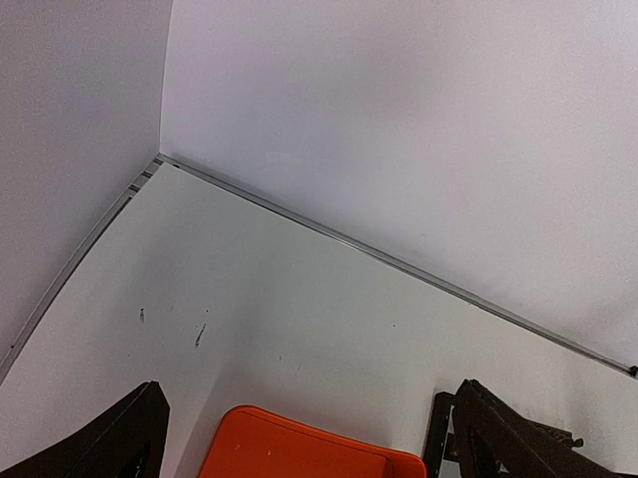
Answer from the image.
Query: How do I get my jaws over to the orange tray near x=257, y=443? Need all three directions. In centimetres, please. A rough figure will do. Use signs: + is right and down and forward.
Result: (-5, 20, 10)
